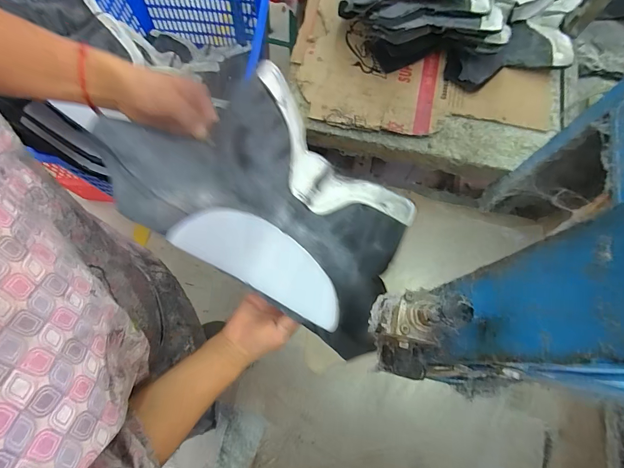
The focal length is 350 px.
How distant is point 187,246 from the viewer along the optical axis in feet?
1.12

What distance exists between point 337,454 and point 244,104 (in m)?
0.54

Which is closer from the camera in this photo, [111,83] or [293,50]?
[111,83]

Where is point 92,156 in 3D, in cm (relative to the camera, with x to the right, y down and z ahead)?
(-37.4, -13.0, 58.8)

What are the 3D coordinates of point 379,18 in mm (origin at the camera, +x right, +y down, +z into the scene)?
(115, -374, 638)

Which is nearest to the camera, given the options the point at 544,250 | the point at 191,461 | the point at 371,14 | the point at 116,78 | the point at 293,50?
the point at 544,250

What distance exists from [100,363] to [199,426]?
0.60 m

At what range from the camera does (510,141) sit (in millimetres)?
659

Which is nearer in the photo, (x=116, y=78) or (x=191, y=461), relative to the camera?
(x=116, y=78)

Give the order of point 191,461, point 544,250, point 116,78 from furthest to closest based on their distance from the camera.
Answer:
point 191,461 → point 116,78 → point 544,250

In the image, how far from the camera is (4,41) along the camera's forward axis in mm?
311

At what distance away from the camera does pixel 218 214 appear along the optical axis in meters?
0.35

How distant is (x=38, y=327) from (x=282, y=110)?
30.5 centimetres

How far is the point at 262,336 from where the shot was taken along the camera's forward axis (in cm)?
40.7

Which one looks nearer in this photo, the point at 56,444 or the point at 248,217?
the point at 56,444

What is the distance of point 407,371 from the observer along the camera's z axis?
27.5 cm

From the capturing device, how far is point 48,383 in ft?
0.63

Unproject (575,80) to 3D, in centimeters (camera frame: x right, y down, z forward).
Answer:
(52.6, -30.5, 74.4)

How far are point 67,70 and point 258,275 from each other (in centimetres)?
27.3

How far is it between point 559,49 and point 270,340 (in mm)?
769

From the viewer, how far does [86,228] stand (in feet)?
1.21

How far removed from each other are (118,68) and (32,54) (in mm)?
74

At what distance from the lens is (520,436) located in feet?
1.65
